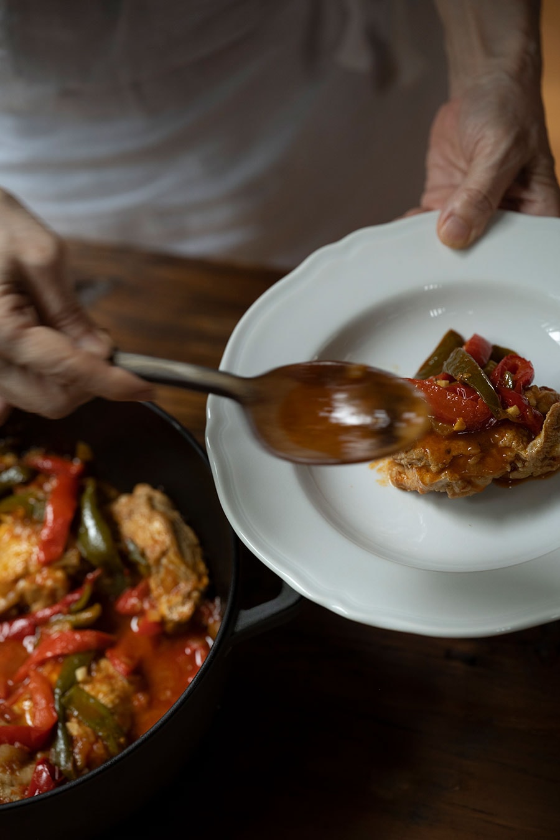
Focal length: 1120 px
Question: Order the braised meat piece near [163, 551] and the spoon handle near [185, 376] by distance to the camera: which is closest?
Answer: the spoon handle

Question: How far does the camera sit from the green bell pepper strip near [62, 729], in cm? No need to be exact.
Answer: 56 cm

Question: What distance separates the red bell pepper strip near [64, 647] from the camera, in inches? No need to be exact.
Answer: 23 in

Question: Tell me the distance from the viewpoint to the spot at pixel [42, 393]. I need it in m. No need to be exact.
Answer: 0.52 m

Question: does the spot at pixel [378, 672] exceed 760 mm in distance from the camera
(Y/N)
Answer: N

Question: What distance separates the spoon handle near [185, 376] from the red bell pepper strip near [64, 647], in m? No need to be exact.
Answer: 0.18 m

